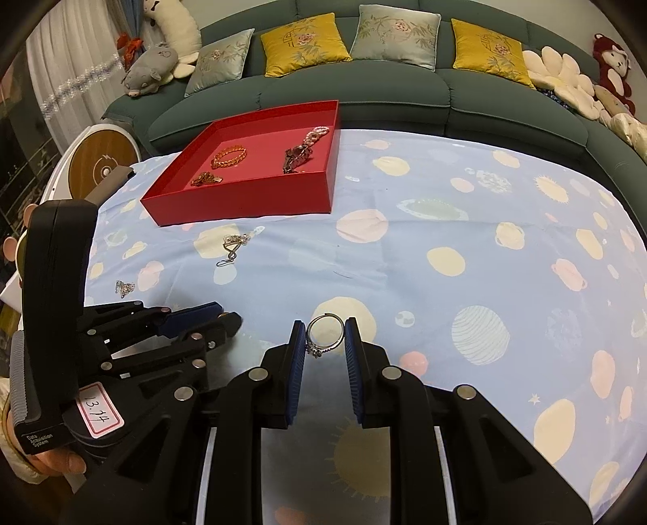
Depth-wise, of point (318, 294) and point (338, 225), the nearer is point (318, 294).
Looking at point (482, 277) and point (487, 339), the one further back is point (482, 277).
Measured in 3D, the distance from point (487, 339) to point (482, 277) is 6 centimetres.
